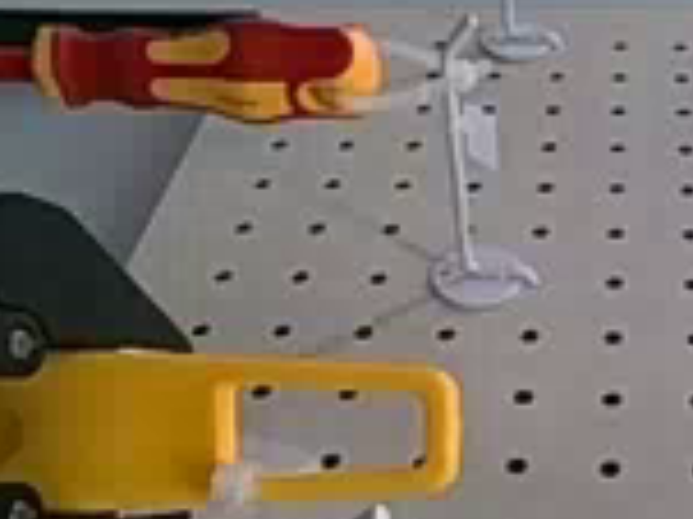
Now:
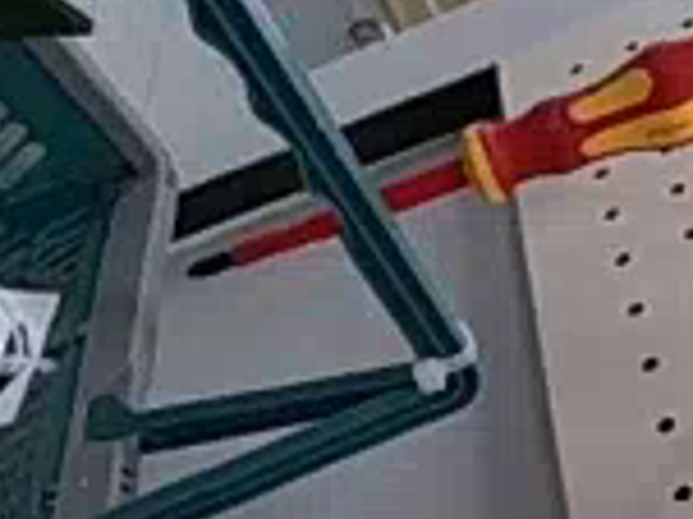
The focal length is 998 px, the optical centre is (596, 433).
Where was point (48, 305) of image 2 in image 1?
out of view
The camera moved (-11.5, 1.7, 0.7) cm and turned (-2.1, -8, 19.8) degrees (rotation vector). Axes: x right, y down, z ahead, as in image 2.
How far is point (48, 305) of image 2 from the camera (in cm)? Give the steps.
Match in image 1: out of view, so can't triangulate
Estimated depth ≈ 33.4 cm
